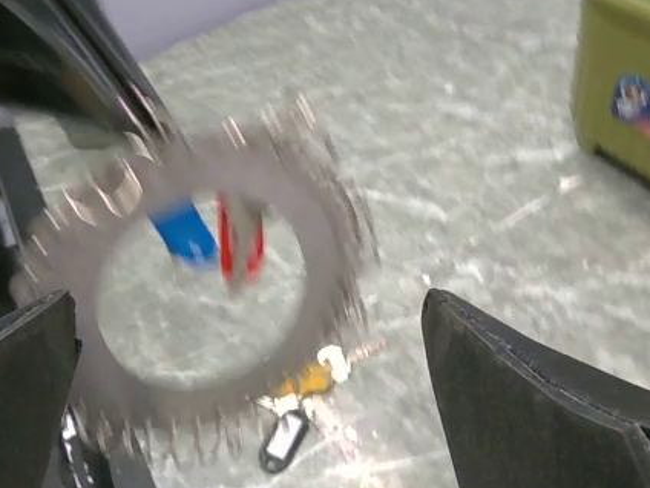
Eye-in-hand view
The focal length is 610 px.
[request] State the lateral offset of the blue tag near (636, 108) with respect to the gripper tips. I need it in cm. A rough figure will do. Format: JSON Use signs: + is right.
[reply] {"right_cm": 28}
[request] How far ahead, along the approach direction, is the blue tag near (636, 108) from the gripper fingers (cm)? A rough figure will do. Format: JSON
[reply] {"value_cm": 28}
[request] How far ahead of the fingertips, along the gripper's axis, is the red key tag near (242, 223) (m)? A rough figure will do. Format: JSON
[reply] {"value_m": 0.07}
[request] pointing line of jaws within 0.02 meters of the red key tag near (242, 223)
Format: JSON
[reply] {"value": false}
